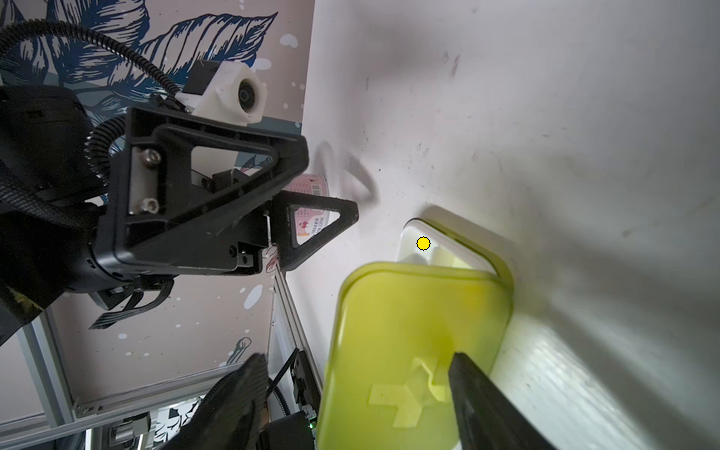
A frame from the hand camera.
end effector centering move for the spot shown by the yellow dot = 3.8 cm right and 1.0 cm up.
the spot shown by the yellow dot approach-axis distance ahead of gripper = 6.9 cm.
